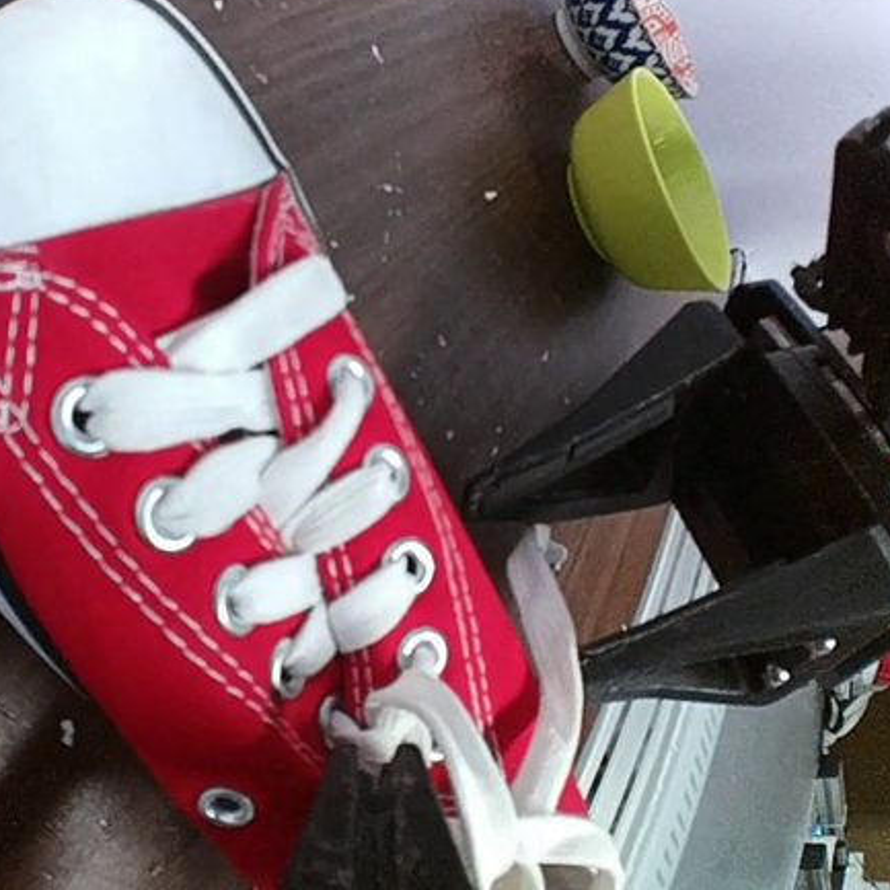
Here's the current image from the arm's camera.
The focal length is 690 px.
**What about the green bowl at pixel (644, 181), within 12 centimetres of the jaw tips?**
no

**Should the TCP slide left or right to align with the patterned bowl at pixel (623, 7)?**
right

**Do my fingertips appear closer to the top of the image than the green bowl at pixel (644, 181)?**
no

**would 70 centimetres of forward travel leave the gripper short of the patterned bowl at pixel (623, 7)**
no

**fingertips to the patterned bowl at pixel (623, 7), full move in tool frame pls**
12.7 centimetres to the right, then 15.7 centimetres up, then 29.8 centimetres forward

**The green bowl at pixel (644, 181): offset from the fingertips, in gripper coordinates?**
10.9 centimetres to the right, then 6.9 centimetres up, then 21.1 centimetres forward

